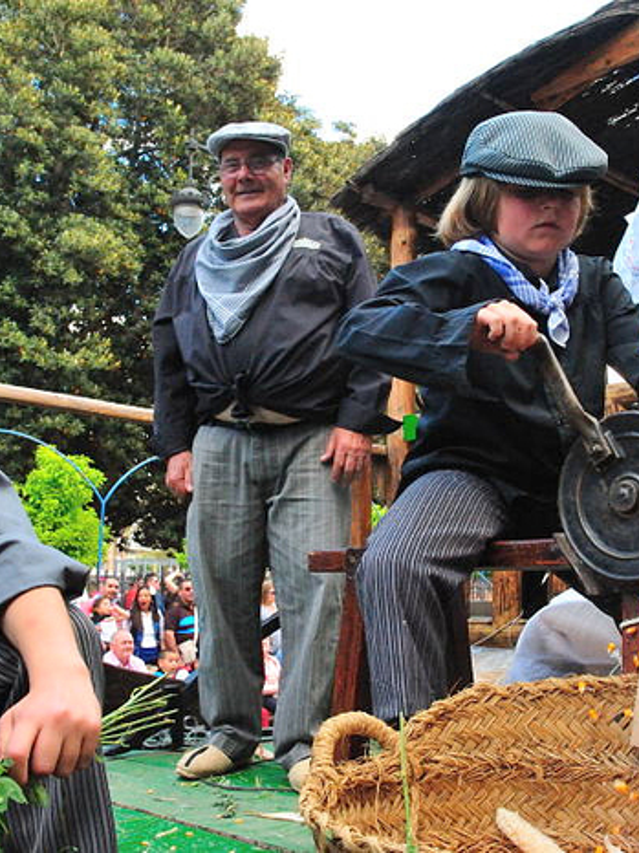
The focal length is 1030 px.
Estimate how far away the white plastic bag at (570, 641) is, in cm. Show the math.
Edge pixels: (510, 658), (620, 657)
Physical size ≈ 30.9 cm
Size in the image = √((620 − 510)² + (658 − 657)²) = 110 px
Distance = focal length × physical size / size in the image = 1030 × 30.9 / 110 = 289.3 cm
